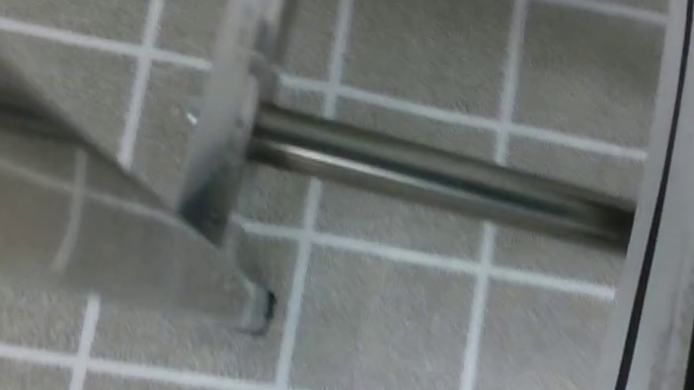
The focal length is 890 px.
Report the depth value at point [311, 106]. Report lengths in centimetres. 24.7 cm
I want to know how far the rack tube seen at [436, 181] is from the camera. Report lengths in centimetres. 24.4 cm
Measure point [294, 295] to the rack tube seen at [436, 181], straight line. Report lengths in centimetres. 4.9 cm
